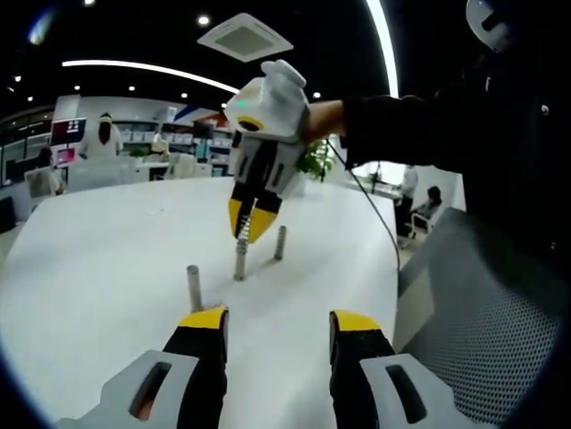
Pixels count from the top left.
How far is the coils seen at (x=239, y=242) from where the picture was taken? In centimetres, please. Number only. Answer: 24.0
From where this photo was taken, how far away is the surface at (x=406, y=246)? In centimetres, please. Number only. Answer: 278.2
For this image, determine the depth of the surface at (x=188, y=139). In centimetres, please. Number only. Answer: 387.7
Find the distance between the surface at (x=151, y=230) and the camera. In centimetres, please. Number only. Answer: 34.9
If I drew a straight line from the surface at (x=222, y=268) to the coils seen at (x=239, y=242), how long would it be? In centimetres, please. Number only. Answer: 6.8
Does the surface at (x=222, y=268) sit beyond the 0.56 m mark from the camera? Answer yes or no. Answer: no
